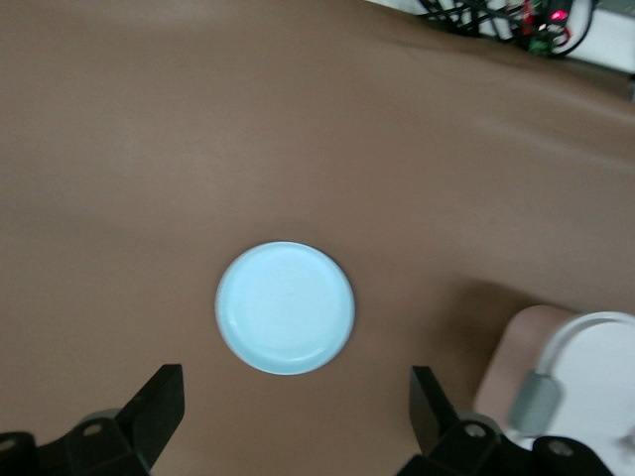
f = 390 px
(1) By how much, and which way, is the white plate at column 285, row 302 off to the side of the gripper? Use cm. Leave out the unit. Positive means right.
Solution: -4.0
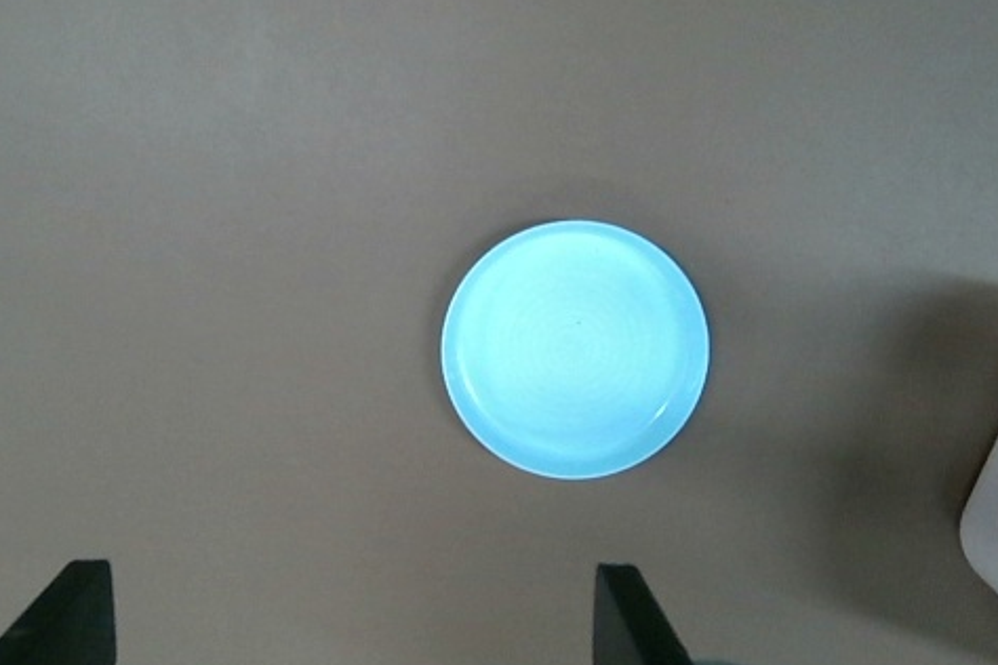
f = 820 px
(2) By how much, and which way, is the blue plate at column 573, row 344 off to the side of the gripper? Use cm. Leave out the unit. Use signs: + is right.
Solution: 13.1
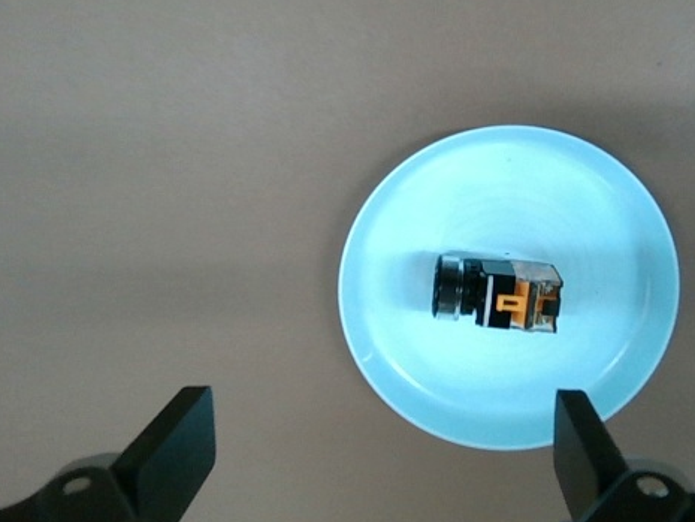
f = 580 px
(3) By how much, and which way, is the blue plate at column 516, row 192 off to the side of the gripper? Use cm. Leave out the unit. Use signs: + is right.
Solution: 6.3
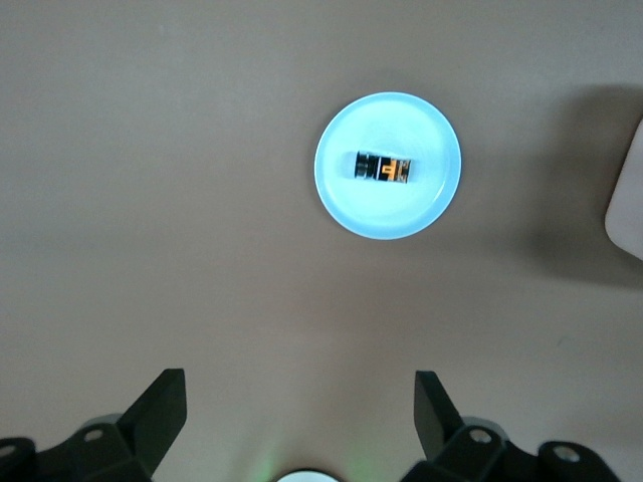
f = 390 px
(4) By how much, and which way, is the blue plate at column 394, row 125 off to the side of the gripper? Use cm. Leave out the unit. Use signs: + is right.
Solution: 9.7
